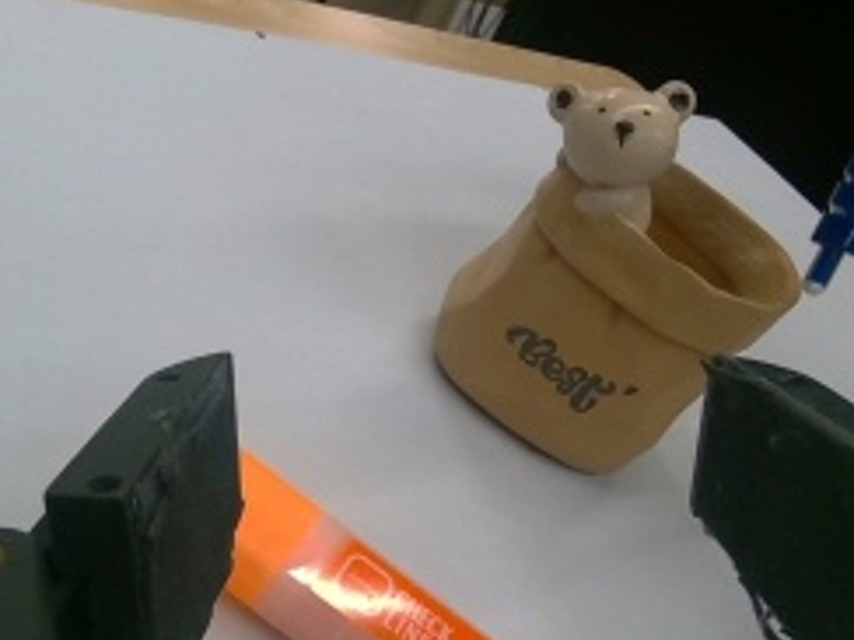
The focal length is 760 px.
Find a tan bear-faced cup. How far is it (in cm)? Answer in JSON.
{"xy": [631, 281], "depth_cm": 19.6}
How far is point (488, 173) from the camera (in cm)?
36.6
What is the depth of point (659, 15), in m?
1.289
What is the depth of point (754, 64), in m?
1.174
